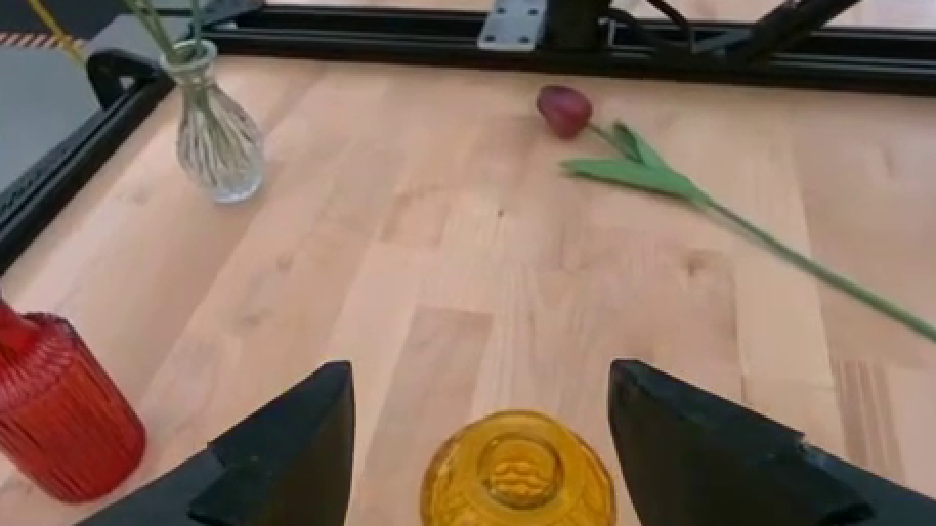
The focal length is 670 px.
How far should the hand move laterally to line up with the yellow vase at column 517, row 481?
right 23 mm

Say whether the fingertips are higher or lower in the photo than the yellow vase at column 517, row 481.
higher

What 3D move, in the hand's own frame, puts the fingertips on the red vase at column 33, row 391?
left 179 mm; down 86 mm; forward 157 mm

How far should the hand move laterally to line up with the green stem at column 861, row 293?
right 251 mm

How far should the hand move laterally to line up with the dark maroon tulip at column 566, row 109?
right 101 mm

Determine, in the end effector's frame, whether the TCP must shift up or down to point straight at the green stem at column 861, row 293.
down

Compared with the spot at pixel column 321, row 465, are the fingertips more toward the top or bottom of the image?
top

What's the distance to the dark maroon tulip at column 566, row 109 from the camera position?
509 mm

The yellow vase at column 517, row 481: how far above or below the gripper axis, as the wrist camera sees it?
down 86 mm

